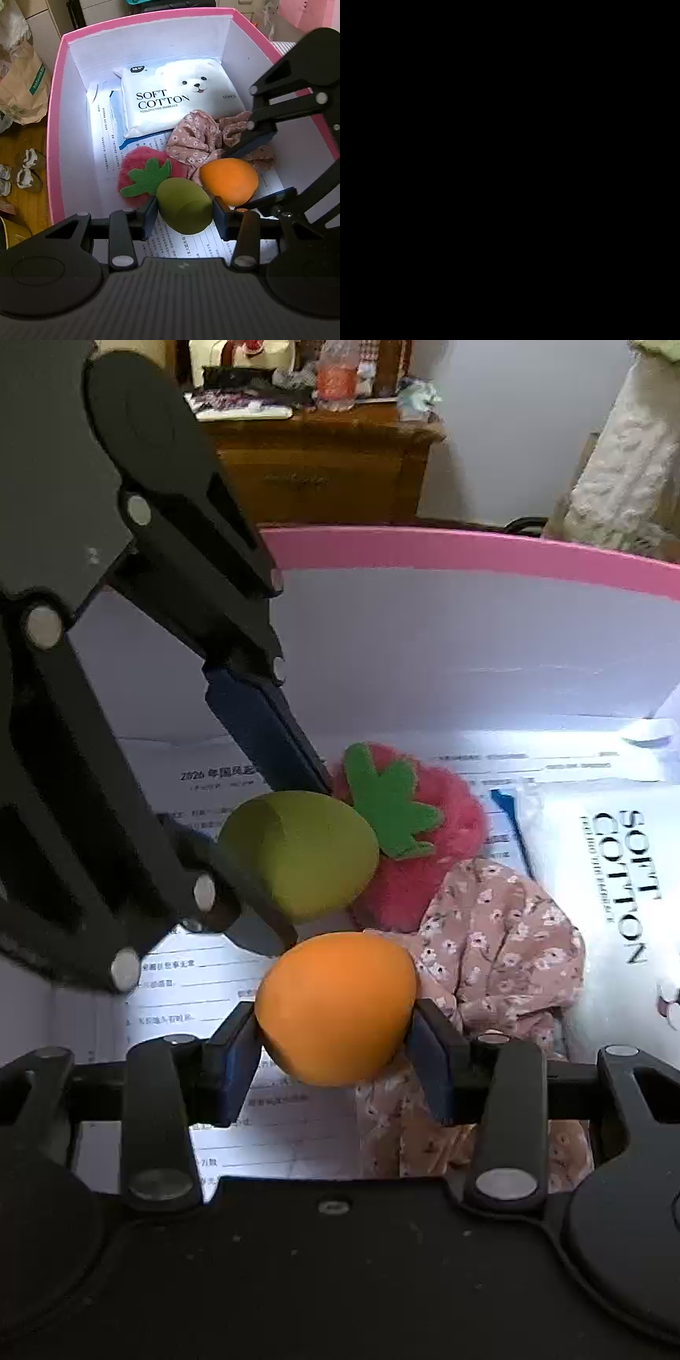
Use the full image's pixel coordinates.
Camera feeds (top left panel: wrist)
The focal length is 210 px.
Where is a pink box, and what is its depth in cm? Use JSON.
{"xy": [54, 114], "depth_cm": 13.4}
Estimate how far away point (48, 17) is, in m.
0.720
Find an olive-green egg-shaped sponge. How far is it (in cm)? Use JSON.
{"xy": [184, 203], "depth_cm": 14.5}
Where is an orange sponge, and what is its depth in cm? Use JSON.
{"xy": [228, 181], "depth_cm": 15.7}
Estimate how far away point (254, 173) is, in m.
0.161
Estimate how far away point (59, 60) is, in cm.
15.7
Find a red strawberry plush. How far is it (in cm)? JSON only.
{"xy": [141, 170], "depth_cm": 18.8}
